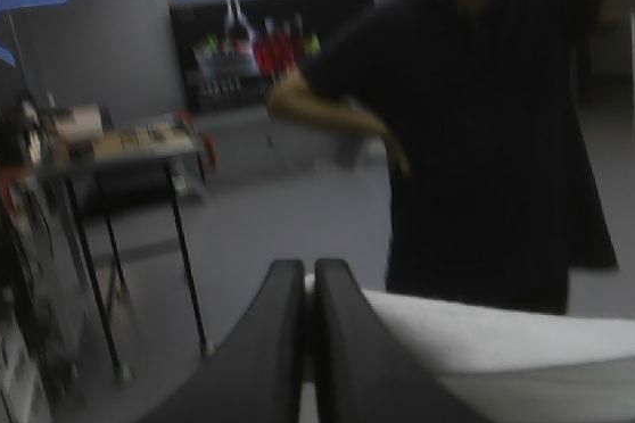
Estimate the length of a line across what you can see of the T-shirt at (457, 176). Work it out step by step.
Actual span ≈ 46.5 cm
Opposite edges: (456, 3), (459, 280)
Apparent span = √((459 - 456)² + (280 - 3)²) = 277 px
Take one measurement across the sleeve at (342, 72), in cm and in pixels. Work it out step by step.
Actual span ≈ 14.5 cm
Opposite edges: (318, 92), (384, 40)
Apparent span = √((384 - 318)² + (92 - 40)²) = 84 px
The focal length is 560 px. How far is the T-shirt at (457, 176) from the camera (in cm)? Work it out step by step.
Distance from the camera = focal length × actual span / apparent span = 560 × 46.5 / 277 = 94.0 cm
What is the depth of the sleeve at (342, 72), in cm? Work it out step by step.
Distance from the camera = focal length × actual span / apparent span = 560 × 14.5 / 84 = 96.7 cm
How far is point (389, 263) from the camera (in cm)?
107.1
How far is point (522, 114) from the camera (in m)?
0.919
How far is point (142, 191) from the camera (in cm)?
257.0
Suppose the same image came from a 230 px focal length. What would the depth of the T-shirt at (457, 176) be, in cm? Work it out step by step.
Distance from the camera = focal length × actual span / apparent span = 230 × 46.5 / 277 = 38.6 cm
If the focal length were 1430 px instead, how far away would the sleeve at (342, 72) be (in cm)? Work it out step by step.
Distance from the camera = focal length × actual span / apparent span = 1430 × 14.5 / 84 = 246.8 cm
